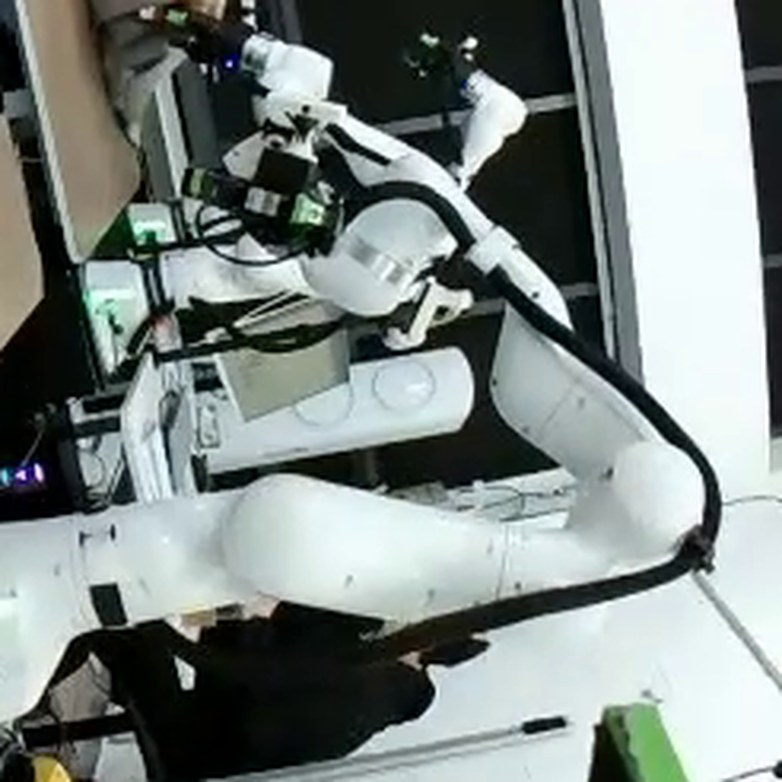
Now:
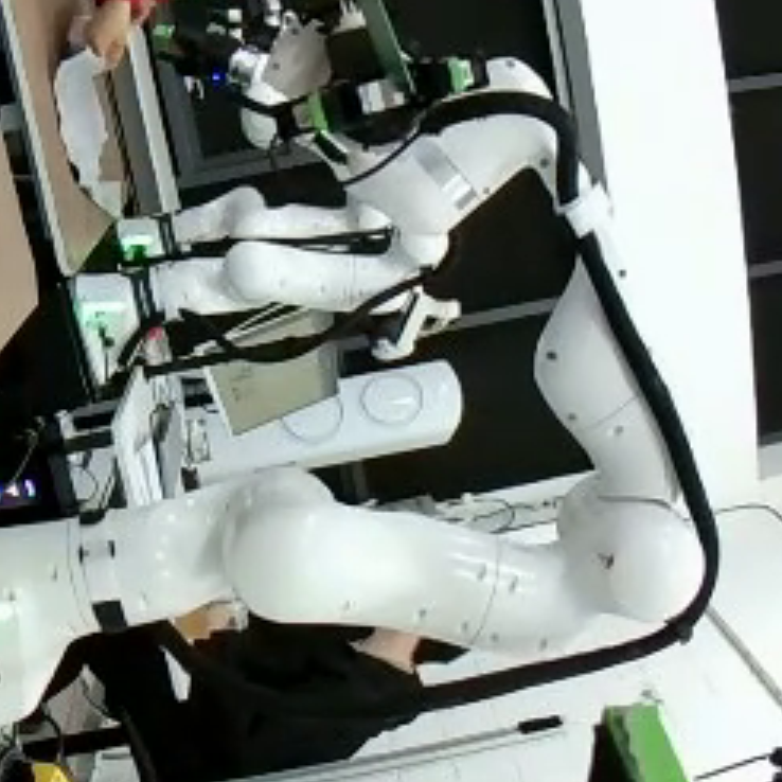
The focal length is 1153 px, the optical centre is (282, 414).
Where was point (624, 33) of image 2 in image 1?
[641, 22]
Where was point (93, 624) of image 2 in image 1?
[94, 621]
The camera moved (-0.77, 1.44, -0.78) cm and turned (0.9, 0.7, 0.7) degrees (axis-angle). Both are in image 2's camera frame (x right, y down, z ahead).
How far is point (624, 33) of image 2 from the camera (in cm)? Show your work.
Match in image 1: (641, 22)
Lens distortion: too large to triangulate
Depth ≈ 448.3 cm
